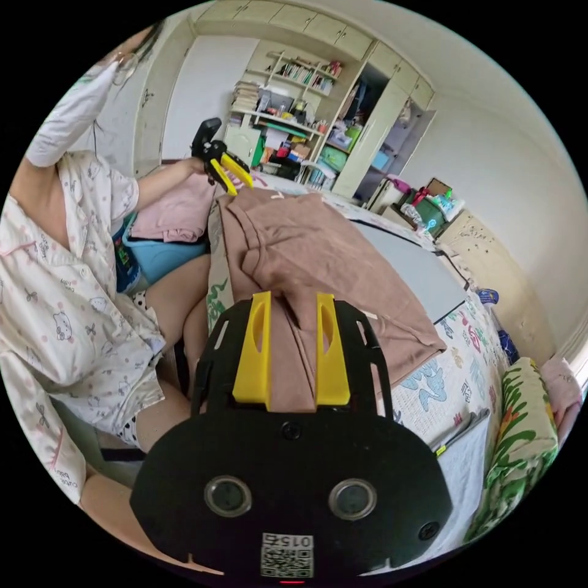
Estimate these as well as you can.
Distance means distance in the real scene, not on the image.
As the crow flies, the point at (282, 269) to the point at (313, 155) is 337 cm.
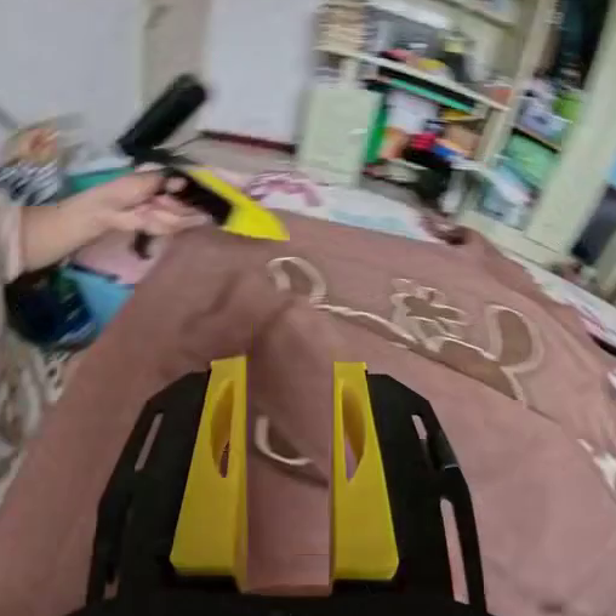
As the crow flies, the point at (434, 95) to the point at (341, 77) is 81 cm.
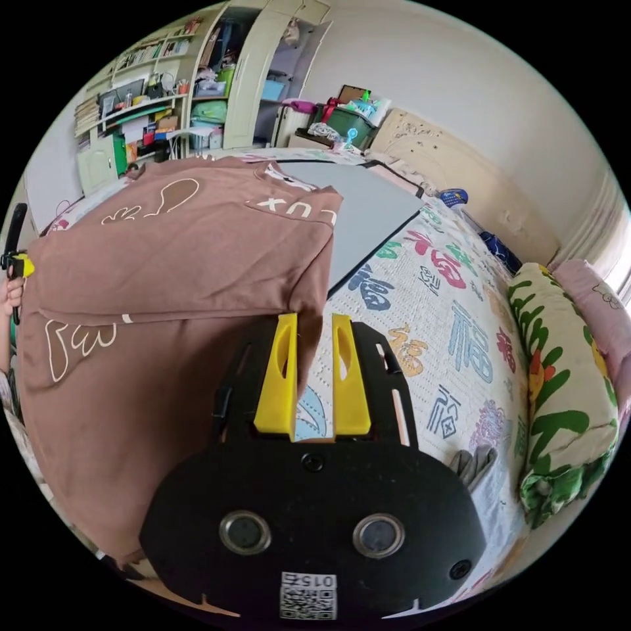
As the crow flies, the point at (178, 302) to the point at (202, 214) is 24 cm.
